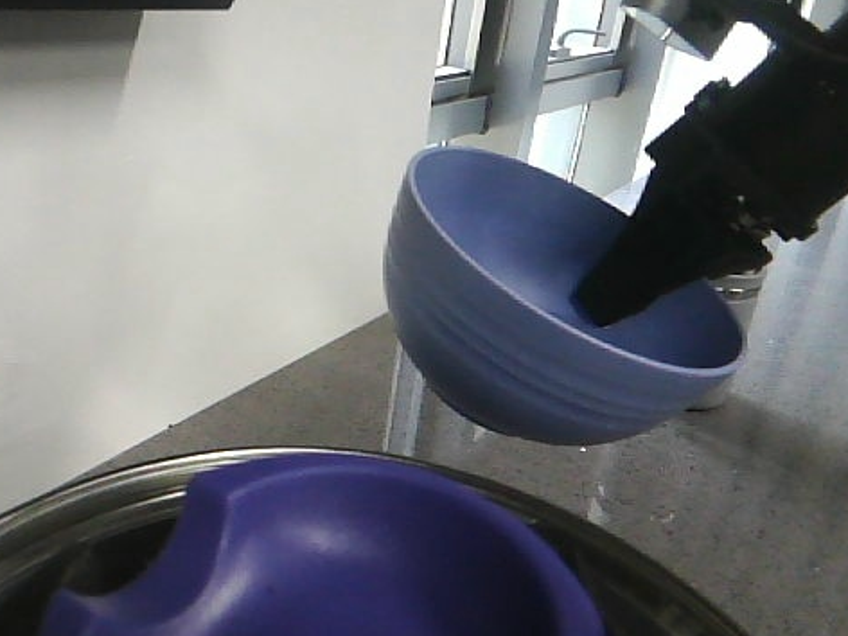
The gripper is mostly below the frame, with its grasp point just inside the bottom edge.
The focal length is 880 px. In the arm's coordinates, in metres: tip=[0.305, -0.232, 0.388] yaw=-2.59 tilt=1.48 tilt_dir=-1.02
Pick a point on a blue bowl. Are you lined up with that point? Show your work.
Blue bowl: at (493, 241)
Spot straight below the gripper: (317, 610)
Offset right in the picture ≈ 0.085 m
Offset up in the picture ≈ 0.291 m
Picture right, in the arm's axes = (cos(yaw), sin(yaw)) = (cos(-2.59), sin(-2.59)) = (-0.852, -0.524)
Picture up, in the arm's axes = (-sin(yaw), cos(yaw)) = (0.524, -0.852)
Move = offset right · picture right + offset up · picture up = 0.085 · (-0.852, -0.524) + 0.291 · (0.524, -0.852) = (0.080, -0.292) m
New position = tip + move = (0.305, -0.232) + (0.080, -0.292) = (0.385, -0.524) m
Distance to move = √(0.080² + (-0.292)²) = 0.303 m
Lined up (within 0.02 m)? 0.303 ≥ 0.02, so no
